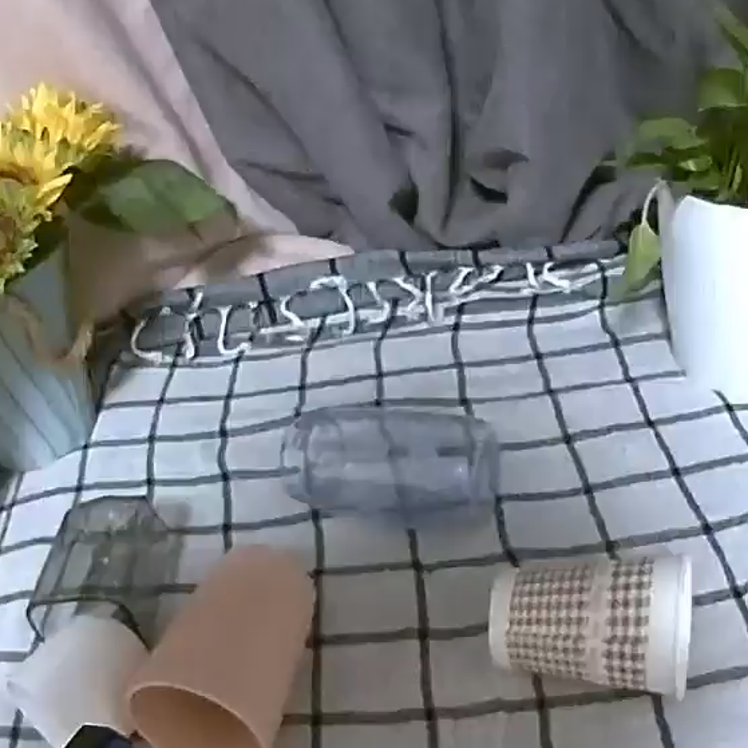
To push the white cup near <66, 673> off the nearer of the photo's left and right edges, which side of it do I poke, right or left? right
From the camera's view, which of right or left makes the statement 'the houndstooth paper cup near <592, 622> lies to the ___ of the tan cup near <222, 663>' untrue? left
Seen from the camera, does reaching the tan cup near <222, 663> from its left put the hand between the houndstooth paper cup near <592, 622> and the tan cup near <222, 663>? no
